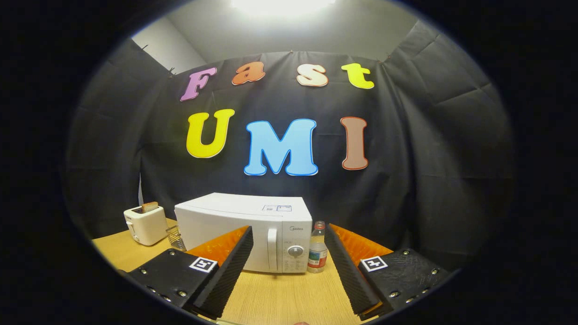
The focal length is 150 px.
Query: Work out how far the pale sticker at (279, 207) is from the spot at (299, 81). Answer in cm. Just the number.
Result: 74.8
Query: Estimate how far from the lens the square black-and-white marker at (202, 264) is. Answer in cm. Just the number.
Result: 5.9
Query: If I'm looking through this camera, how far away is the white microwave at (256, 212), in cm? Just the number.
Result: 37.3
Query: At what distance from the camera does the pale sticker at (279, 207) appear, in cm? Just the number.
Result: 43.7
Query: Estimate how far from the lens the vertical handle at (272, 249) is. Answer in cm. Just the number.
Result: 31.4
